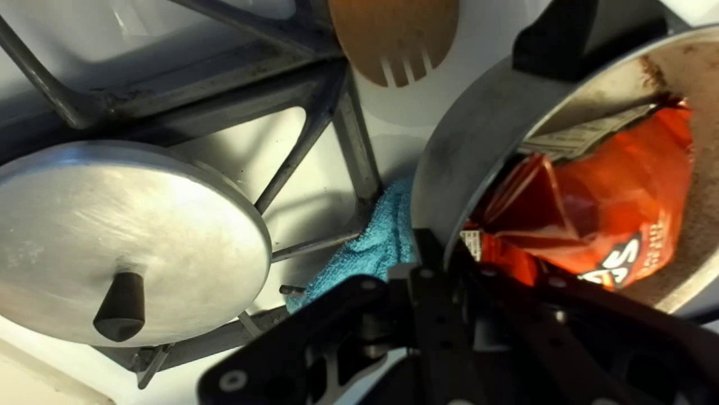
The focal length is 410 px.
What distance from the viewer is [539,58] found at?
0.437 ft

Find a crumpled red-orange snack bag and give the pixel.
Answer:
(612,191)

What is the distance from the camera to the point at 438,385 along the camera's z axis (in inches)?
2.93

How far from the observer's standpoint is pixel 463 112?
161mm

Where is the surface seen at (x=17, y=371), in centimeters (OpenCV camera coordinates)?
(-27.2, 13.0, 32.4)

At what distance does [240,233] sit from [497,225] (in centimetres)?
13.8

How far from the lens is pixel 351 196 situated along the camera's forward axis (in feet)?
1.063

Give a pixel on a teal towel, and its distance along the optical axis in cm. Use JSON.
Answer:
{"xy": [371, 233], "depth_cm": 27.6}

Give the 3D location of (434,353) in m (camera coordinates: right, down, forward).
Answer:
(0.015, 0.031, 0.085)

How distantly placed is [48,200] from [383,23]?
7.12 inches

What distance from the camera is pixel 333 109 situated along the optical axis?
218 mm

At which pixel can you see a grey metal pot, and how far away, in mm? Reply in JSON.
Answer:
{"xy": [477, 135], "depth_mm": 142}

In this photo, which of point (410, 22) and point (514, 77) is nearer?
point (514, 77)

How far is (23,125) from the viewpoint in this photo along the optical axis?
212 millimetres

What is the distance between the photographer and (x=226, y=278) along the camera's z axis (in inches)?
9.77

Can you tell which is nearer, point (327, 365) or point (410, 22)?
point (327, 365)

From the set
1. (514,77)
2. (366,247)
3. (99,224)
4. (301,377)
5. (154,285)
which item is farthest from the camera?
(366,247)

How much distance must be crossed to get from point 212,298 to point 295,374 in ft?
0.618

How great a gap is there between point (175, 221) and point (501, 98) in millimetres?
168

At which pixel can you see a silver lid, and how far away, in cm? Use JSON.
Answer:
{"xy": [168, 225], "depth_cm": 21.4}

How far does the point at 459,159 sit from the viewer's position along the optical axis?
148mm
